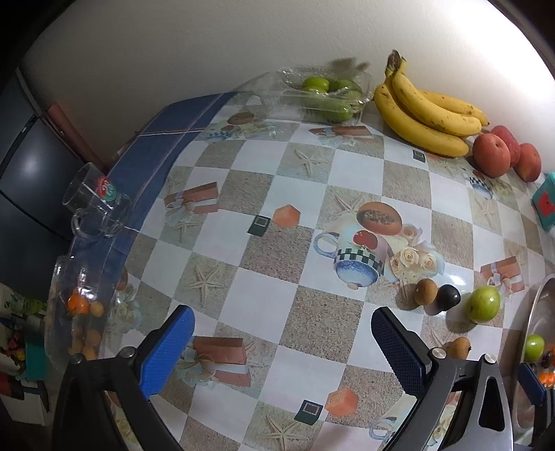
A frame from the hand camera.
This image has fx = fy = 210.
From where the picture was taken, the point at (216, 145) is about 0.304m away.
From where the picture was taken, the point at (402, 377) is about 0.068m away.
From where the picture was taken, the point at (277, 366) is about 0.177m away.
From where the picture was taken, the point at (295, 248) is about 0.221m away.
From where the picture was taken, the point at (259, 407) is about 0.161m away.
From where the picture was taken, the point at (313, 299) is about 0.198m away.
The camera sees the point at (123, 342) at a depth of 0.207m.
